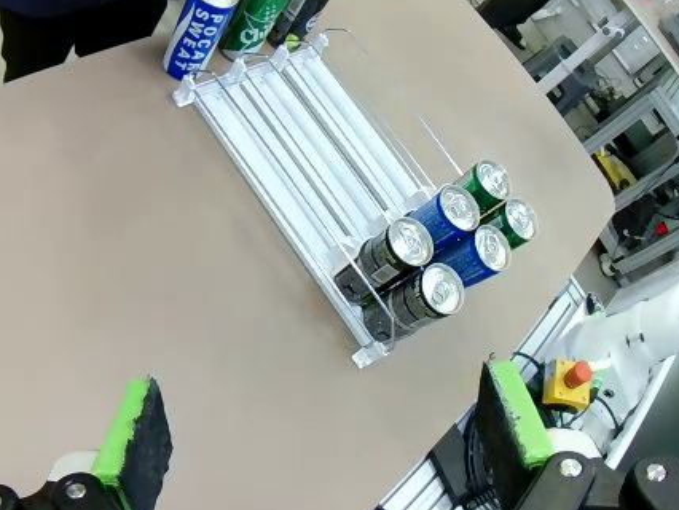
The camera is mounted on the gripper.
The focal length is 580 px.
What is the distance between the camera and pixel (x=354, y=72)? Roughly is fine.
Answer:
806 millimeters
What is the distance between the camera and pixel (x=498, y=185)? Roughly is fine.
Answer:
634 millimeters
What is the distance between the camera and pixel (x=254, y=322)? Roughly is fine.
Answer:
583 millimeters
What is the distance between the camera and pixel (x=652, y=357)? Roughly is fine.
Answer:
888 millimeters
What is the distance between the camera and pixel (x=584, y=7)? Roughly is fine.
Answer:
3362 millimeters
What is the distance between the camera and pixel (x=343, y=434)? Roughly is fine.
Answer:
585 millimeters
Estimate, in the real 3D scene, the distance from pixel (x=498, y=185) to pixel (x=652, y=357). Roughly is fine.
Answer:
511 millimeters
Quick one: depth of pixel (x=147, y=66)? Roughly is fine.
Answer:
633 millimeters
